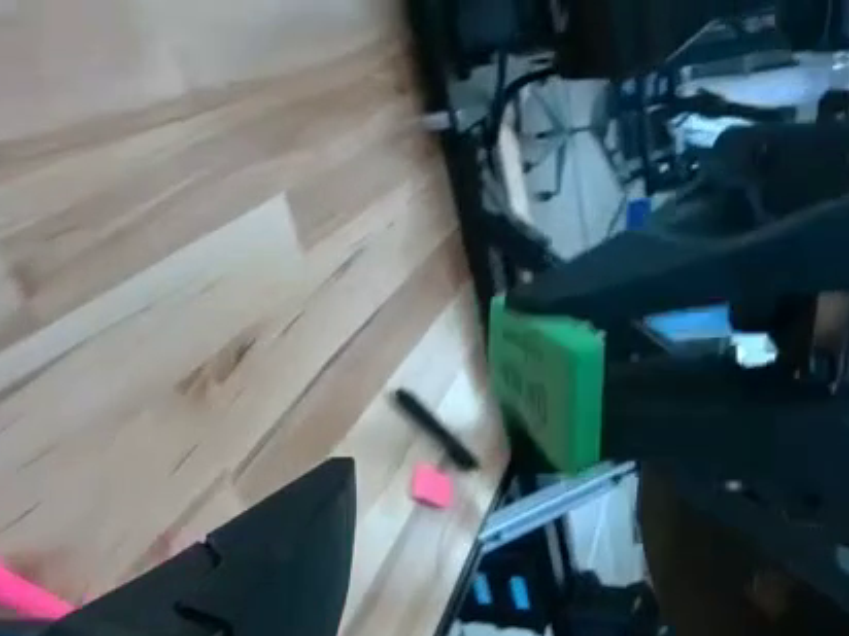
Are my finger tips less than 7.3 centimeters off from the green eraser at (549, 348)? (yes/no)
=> yes
